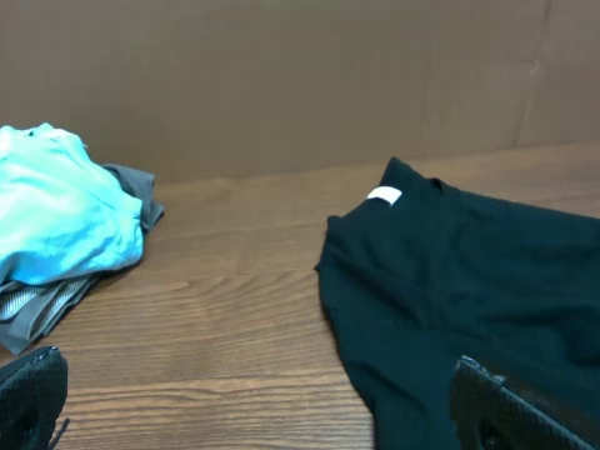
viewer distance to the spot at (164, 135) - 56.2 centimeters
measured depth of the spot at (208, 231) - 47.8 centimeters
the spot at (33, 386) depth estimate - 7.7 centimeters
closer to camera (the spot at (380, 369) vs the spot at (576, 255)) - the spot at (380, 369)
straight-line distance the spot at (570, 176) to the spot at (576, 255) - 19.1 centimeters
